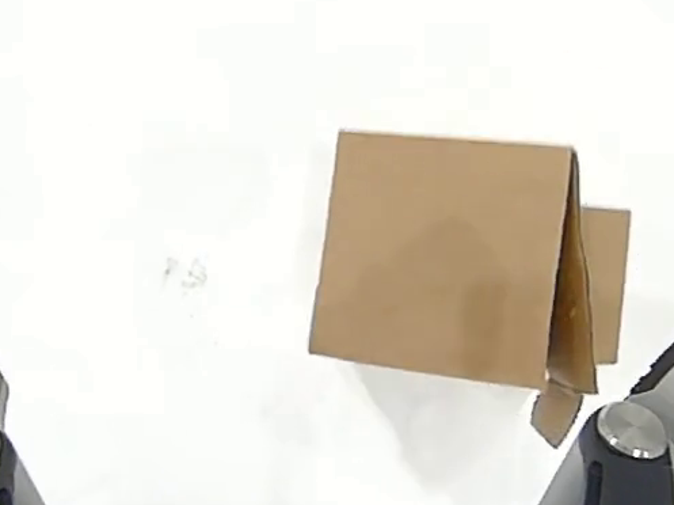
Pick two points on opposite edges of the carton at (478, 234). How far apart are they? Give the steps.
True size: about 7.9 cm
Endpoints: (458, 377), (492, 139)
Size in pixels = sqrt((492 - 458)^2 + (377 - 139)^2) = 240 px
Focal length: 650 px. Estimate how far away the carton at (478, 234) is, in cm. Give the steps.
Depth = focal length * true size / size in pixels = 650 * 7.9 / 240 = 21.4 cm
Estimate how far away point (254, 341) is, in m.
0.316
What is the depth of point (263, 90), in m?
0.331
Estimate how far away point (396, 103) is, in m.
0.315
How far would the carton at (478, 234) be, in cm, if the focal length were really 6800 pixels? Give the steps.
Depth = focal length * true size / size in pixels = 6800 * 7.9 / 240 = 223.8 cm
